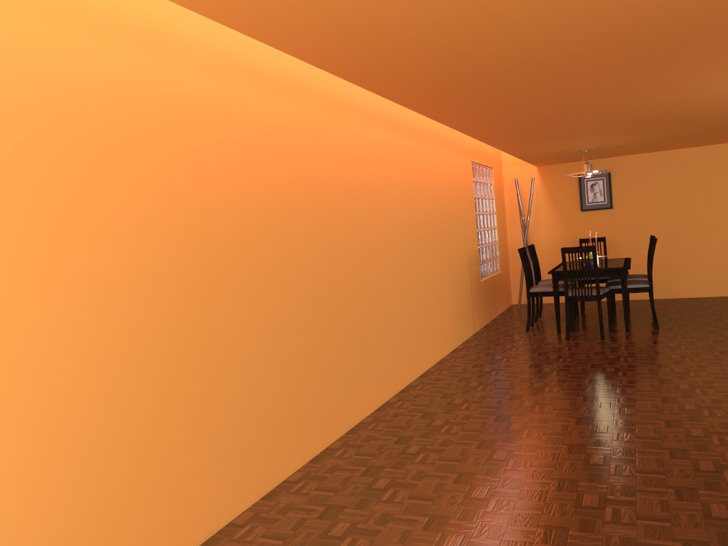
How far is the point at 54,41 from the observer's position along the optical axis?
1818 millimetres

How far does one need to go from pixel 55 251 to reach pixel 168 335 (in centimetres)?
53

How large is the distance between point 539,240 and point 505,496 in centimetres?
585

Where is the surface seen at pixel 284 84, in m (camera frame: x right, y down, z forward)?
(-0.38, -0.91, 3.02)

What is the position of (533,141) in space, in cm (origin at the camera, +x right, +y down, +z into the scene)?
(143, -111, 533)

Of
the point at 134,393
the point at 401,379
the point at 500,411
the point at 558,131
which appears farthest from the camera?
the point at 558,131

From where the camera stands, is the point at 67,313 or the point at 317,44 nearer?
the point at 67,313

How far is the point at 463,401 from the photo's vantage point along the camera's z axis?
3832 mm

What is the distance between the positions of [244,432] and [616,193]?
20.6ft

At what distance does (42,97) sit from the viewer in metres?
1.77

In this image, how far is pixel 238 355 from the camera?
2.56 m

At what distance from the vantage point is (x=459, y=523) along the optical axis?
2.26 meters

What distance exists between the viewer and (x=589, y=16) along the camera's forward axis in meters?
2.10

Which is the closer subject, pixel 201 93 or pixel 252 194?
pixel 201 93

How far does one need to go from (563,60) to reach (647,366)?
8.16ft

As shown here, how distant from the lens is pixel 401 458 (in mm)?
2964

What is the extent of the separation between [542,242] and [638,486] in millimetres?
5724

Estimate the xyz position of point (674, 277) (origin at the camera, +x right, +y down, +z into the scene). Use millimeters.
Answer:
(3616, 54, 7346)

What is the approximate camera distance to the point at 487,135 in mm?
4690

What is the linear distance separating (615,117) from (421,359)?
7.16ft

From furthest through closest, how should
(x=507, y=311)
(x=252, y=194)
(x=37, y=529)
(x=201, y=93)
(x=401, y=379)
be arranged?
(x=507, y=311), (x=401, y=379), (x=252, y=194), (x=201, y=93), (x=37, y=529)

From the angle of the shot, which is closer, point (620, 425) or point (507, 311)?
point (620, 425)

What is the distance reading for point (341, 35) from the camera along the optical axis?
206 centimetres
